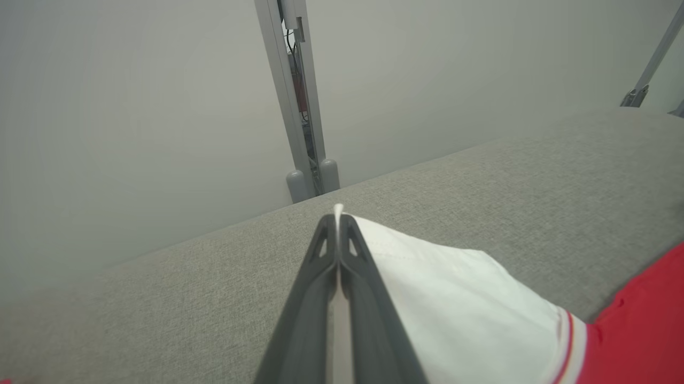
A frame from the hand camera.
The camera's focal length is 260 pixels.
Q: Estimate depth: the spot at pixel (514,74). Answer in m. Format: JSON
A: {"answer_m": 0.587}
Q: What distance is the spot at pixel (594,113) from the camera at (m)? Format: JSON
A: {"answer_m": 0.394}
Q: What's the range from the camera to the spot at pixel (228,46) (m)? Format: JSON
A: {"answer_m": 0.377}
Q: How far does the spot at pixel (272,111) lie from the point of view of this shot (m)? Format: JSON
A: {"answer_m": 0.457}
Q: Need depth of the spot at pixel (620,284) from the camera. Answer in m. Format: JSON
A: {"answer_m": 0.171}
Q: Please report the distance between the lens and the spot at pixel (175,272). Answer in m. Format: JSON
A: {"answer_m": 0.233}
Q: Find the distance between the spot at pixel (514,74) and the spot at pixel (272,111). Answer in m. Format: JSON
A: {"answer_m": 0.539}
